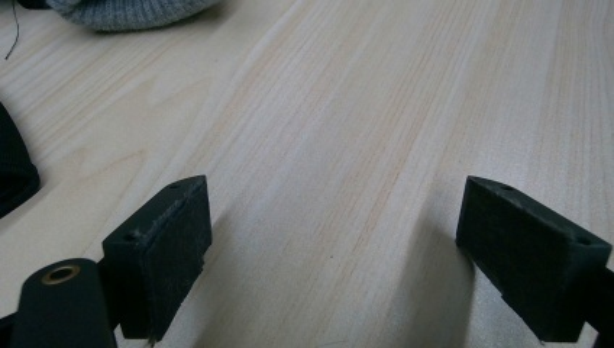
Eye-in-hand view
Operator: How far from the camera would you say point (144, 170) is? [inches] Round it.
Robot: 5 inches
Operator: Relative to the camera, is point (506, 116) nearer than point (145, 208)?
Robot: No
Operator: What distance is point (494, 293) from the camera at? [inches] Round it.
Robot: 4 inches
